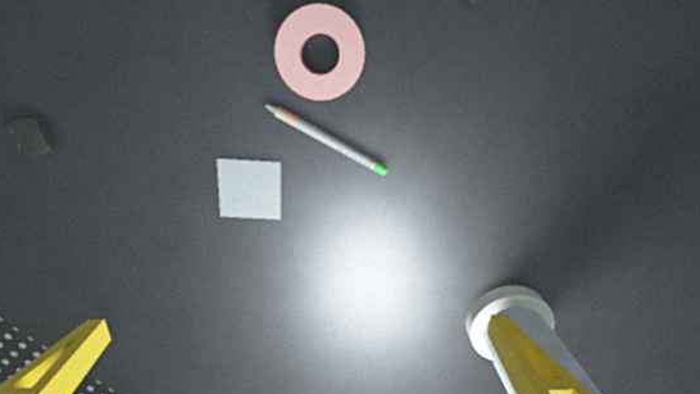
the tile at (249, 188) distance to camera (centimetres) ... 35.5
farthest of the pen at (327, 139) and the spot at (137, 366) ... spot at (137, 366)
distance camera to the spot at (103, 306) (centimetres) ... 40.2
camera depth of the spot at (3, 261) (centimetres) ... 37.8
the spot at (666, 379) z distance from camera (centimetres) ... 46.8
